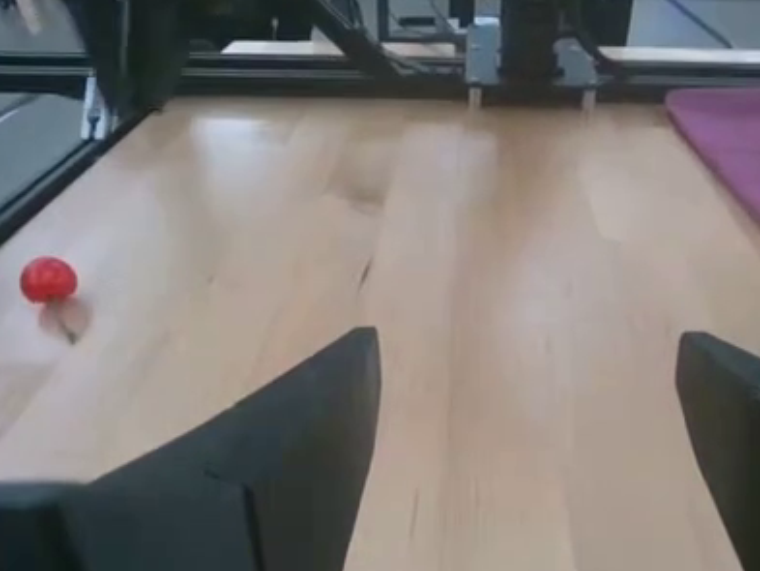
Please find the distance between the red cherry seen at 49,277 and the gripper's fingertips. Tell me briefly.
Right now, the red cherry seen at 49,277 is 31.6 cm from the gripper tips.
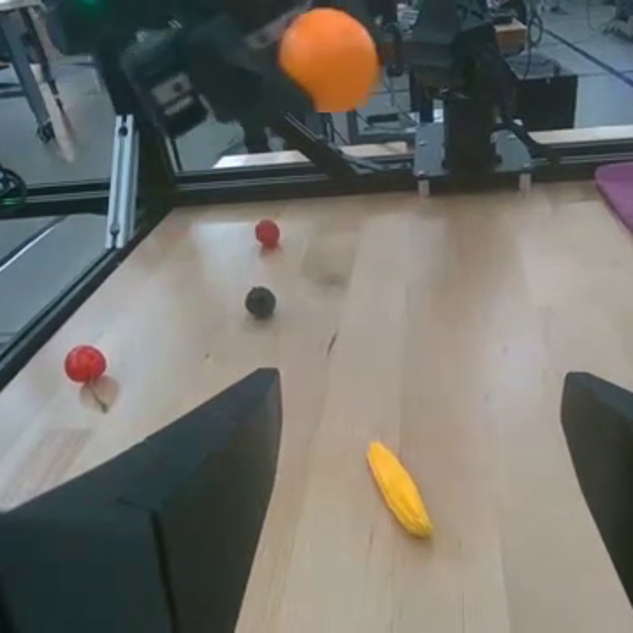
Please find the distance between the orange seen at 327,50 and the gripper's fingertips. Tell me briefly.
Right now, the orange seen at 327,50 is 25.0 cm from the gripper tips.
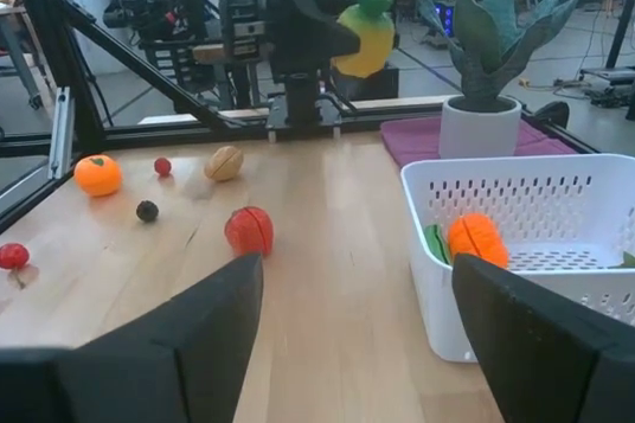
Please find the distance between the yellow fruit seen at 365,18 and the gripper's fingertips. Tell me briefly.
Right now, the yellow fruit seen at 365,18 is 24.6 cm from the gripper tips.
